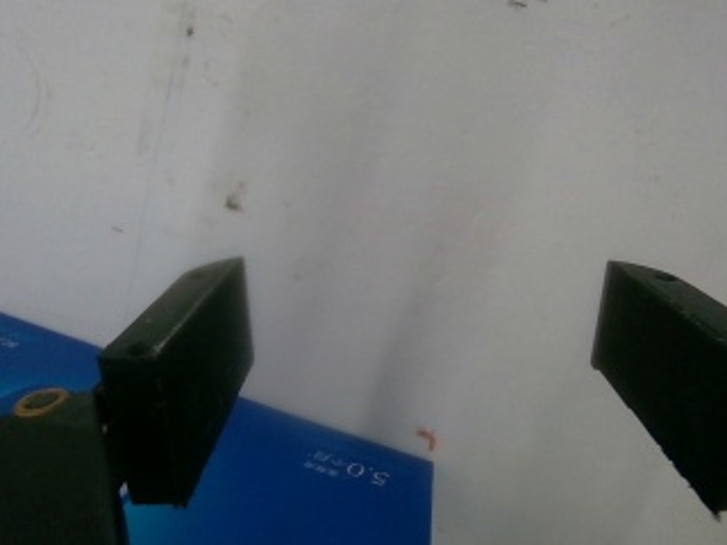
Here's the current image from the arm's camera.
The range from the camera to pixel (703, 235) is 19 centimeters.
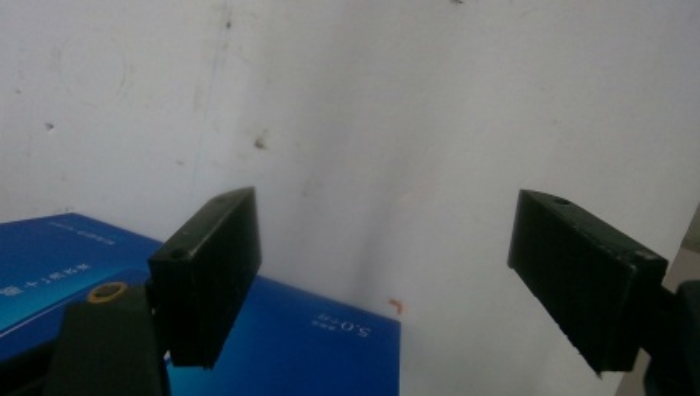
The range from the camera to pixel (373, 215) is 23 centimeters.
